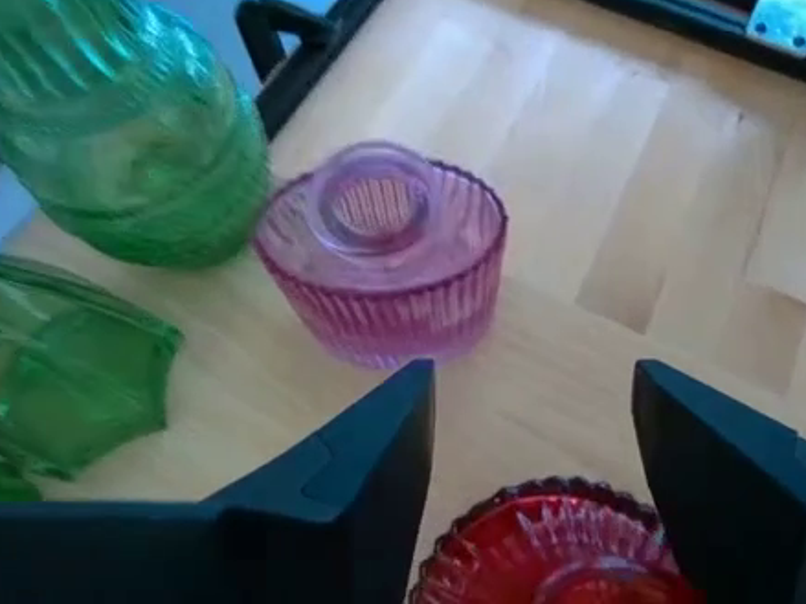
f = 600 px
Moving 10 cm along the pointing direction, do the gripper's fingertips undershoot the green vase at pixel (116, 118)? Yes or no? No.
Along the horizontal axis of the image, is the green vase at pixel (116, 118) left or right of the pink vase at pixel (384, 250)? Left.
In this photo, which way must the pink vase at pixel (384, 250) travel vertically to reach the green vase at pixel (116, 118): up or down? Up.
